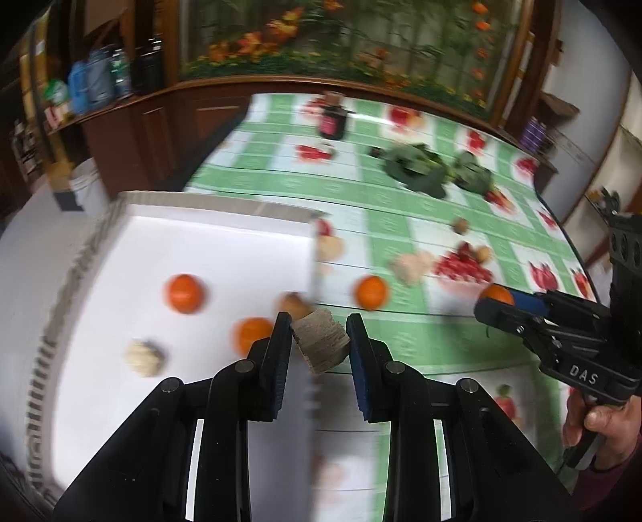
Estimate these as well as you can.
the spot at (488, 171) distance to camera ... 36.0 cm
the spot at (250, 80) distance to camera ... 88.1 cm
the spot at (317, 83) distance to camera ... 92.3 cm
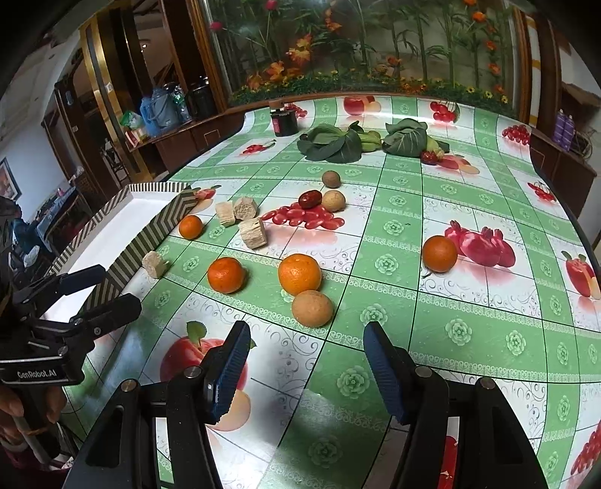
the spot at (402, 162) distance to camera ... 30.7 cm
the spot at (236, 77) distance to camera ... 104.2 cm
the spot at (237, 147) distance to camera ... 47.5 cm
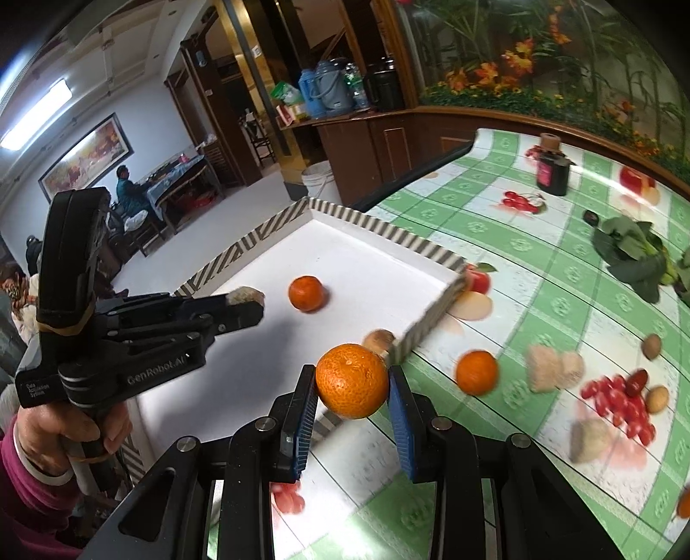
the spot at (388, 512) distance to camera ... 12.4 cm
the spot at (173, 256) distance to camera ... 243.3 cm
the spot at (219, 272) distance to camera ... 28.4 cm
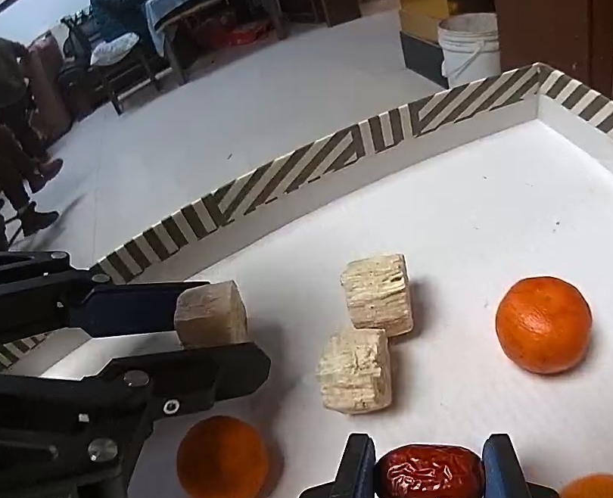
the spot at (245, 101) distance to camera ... 256.9 cm
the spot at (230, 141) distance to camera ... 222.5 cm
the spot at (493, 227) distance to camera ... 18.8 cm
